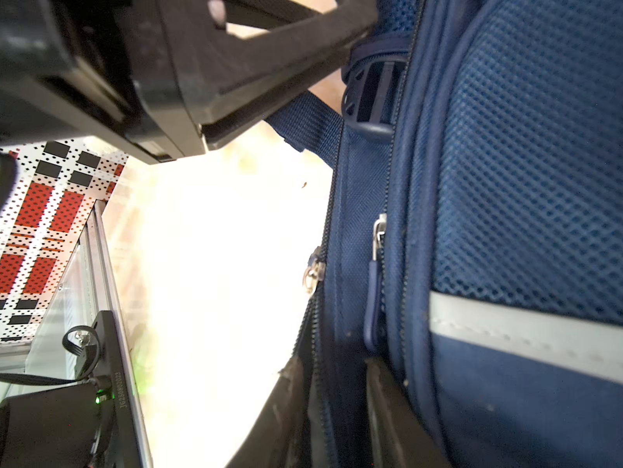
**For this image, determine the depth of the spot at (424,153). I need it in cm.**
around 7.3 cm

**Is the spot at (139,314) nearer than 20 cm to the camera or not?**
no

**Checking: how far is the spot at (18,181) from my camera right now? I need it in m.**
around 0.379 m

